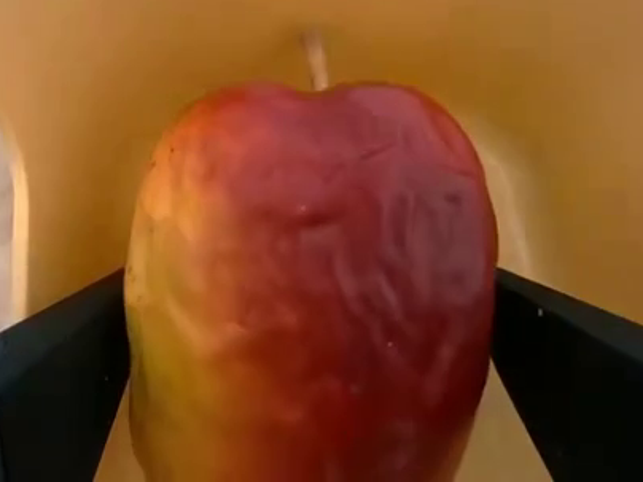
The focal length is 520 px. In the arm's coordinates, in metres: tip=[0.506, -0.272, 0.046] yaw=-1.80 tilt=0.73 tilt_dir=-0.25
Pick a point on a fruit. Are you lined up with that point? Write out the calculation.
Fruit: pixel (311, 283)
Where the gripper would land if lowered straight down: (318, 286)
Error right in the image ~ -0.005 m
Error up in the image ~ -0.006 m
Image right, in the arm's axes = (cos(yaw), sin(yaw)) = (cos(-1.80), sin(-1.80)) = (-0.227, -0.974)
Image up, in the arm's axes = (-sin(yaw), cos(yaw)) = (0.974, -0.227)
Move = error right * image right + error up * image up = -0.005 * (-0.227, -0.974) + (-0.006) * (0.974, -0.227) = (-0.005, 0.006) m
Target = tip + move = (0.506, -0.272) + (-0.005, 0.006) = (0.501, -0.266) m
Distance to move = sqrt((-0.005)**2 + 0.006**2) = 0.008 m
Lined up (within 0.02 m)? 0.008 < 0.02, so yes
